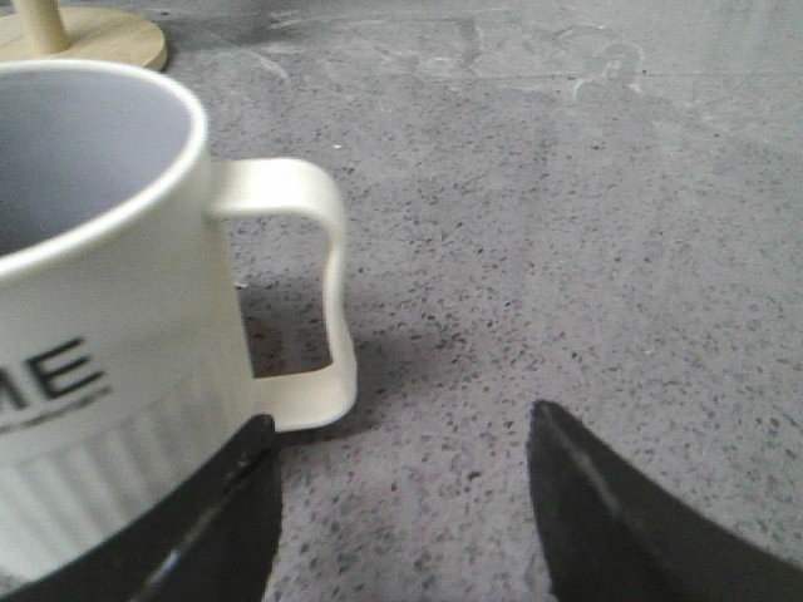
**If the photo is cropped starting at the lower edge, would the cup at pixel (127,379) be removed before the wooden mug tree at pixel (43,30)? Format: JSON**
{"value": "yes"}

**Is the gripper's horizontal pixel coordinate smaller or larger than the cup at pixel (127,379)'s, when x is measured from the right edge of the camera image? Format: JSON**
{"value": "smaller"}

**If the robot collected items in top-down order as shown in the photo, which of the wooden mug tree at pixel (43,30) or the cup at pixel (127,379) would be collected earlier? Format: JSON**
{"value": "the wooden mug tree"}

**If this photo were converted to a disparity image with closer points shown lighter, which would be lighter, the wooden mug tree at pixel (43,30) or the cup at pixel (127,379)? Format: JSON**
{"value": "the cup"}

**Which direction, right or left, do you sweep the wooden mug tree at pixel (43,30) to get it closer to the gripper, as the camera sees it? Format: JSON**
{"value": "right"}

